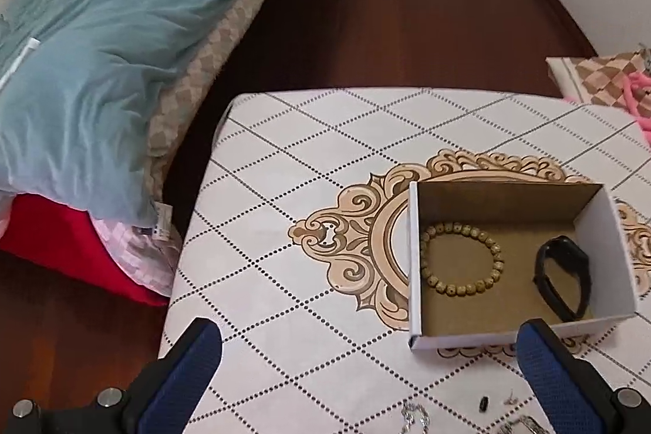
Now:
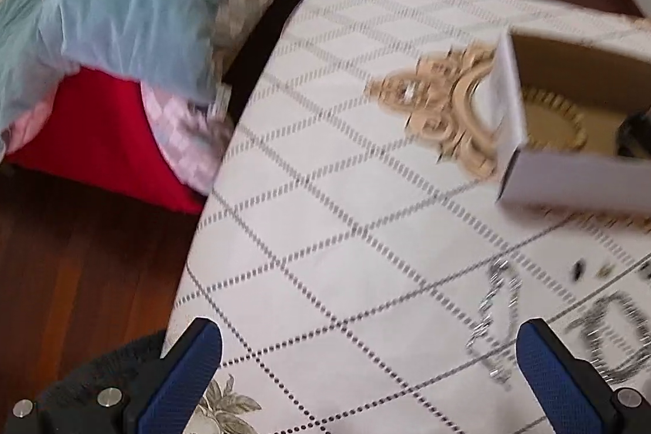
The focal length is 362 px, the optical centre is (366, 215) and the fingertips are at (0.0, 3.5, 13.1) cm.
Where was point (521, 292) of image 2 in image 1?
[431, 426]
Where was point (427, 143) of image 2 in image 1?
[346, 291]
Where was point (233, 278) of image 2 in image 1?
[196, 418]
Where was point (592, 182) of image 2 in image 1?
[497, 336]
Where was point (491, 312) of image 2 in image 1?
out of view
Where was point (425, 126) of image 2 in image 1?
[345, 272]
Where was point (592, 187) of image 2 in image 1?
[498, 337]
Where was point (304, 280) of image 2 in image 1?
[252, 421]
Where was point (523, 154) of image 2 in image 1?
[420, 338]
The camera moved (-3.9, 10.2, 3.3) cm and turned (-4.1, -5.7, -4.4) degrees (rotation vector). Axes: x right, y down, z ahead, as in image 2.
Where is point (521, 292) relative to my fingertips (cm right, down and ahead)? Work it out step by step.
In image 1: (431, 426)
Lens distortion: too large to triangulate
Estimated depth ≈ 22.4 cm
Right of the camera ≈ 10.4 cm
Down from the camera ≈ 5.1 cm
From the fingertips = (right, down, depth) − fingertips = (10.4, 5.1, 22.4) − (0.0, 3.5, 13.1) = (10.4, 1.6, 9.3) cm
Between the fingers? no
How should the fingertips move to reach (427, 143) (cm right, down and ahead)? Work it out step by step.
In image 1: (346, 291)
Lens distortion: small
With the camera's turn undone = (346, 291) rotated by (4.1, 5.7, 4.4) degrees = (377, 264)
Disparity in y = 264 − 143 = 121 px
Pixels from centre = 264 − 215 = 49 px
Depth = (focal length × move down − pixels from centre × move ahead) / disparity = (362 × 10.2 − 49 × 3.3) / 121 = (3692.4 − 161.7) / 121 = 3530.7 / 121 = 29.2 cm
Right of the camera ≈ 5.0 cm
Down from the camera ≈ -6.0 cm
From the fingertips = (right, down, depth) − fingertips = (5.0, -6.0, 29.2) − (0.0, 3.5, 13.1) = (5.0, -9.5, 16.1) cm
Between the fingers? no
